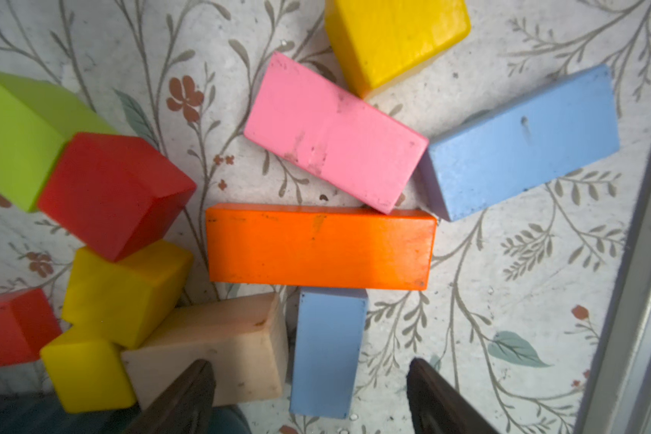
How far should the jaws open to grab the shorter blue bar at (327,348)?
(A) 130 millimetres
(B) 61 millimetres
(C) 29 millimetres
(C)
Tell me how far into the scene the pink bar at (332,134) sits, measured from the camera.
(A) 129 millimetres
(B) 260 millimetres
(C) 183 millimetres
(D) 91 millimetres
(D)
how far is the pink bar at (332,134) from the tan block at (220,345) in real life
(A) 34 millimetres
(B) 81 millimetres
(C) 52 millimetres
(B)
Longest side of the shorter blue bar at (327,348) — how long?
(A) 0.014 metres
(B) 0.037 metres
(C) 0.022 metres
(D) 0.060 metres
(D)
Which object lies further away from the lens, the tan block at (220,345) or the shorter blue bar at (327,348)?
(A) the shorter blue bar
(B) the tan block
(A)
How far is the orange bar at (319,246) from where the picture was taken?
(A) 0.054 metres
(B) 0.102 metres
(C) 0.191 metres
(B)
